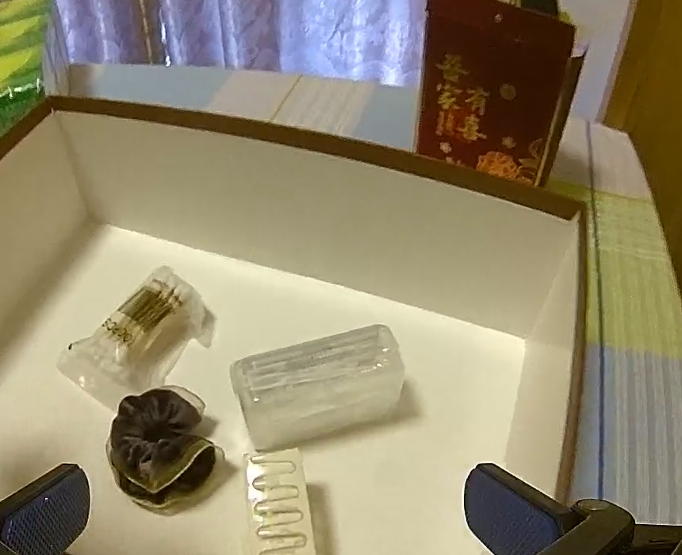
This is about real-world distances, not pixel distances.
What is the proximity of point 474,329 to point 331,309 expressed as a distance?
0.09 meters

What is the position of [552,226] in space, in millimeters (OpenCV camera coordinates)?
(113, -28, 303)

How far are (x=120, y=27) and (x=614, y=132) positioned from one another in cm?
127.4

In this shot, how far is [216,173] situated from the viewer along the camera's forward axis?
0.36 metres

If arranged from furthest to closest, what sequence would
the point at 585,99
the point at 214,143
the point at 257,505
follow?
the point at 585,99, the point at 214,143, the point at 257,505

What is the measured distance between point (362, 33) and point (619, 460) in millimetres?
1300

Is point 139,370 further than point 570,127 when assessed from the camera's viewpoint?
No

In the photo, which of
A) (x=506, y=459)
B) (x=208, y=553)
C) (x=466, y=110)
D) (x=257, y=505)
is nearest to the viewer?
(x=257, y=505)

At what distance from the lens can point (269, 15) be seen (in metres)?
1.41

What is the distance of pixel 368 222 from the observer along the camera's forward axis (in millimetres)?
346

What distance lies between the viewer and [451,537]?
284mm

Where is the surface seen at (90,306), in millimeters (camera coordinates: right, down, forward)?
(-168, 18, 374)

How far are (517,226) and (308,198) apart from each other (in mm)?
121

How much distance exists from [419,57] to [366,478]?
1.31 metres

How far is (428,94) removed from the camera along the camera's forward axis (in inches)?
16.67

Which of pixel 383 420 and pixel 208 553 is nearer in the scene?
pixel 208 553

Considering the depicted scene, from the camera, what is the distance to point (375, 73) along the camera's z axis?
147.7cm

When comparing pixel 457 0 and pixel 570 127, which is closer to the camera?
pixel 457 0

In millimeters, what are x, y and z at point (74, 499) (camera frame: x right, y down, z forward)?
(-55, 46, 108)

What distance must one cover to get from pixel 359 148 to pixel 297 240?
0.09 metres

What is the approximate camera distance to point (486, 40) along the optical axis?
14.42 inches

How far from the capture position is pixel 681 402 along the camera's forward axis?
34.5 cm

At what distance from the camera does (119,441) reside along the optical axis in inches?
10.89
